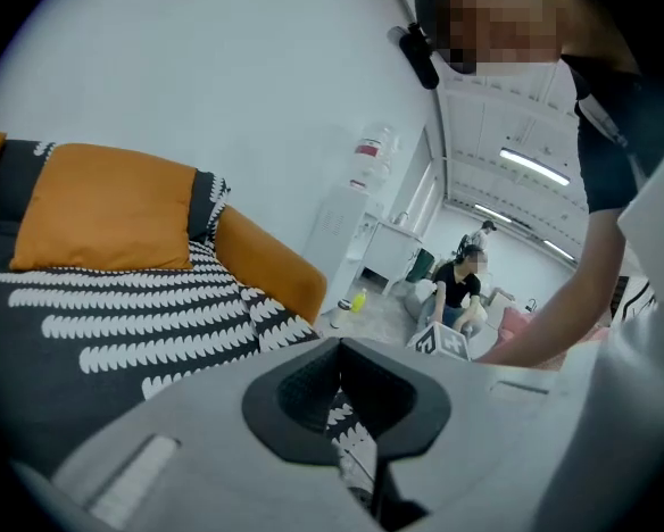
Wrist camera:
Q1. Is the surface at (418,306) less than 100 centimetres from the camera?
A1. no

Q2. Between the surface at (323,171) and the surface at (318,239), what's the distance?
A2. 45.3 centimetres

Q3. Which of the two, the surface at (318,239) or the surface at (399,221), is further from the camera?
A3. the surface at (399,221)

Q4. How far back from the lens is the surface at (314,151)?
A4. 89.2 centimetres

Q5. Range to the surface at (476,181)?
A5. 304.0 centimetres

